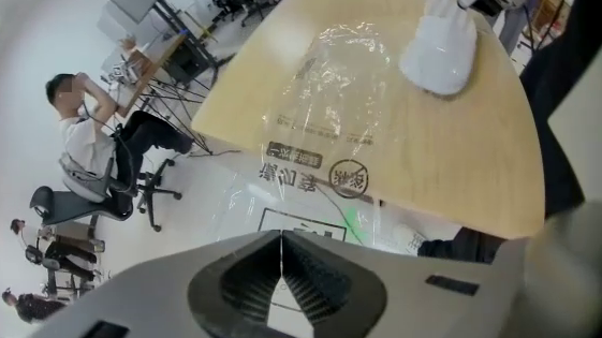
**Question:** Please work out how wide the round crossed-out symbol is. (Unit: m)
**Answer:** 0.047 metres

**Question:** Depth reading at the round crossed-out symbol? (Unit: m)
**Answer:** 0.178 metres

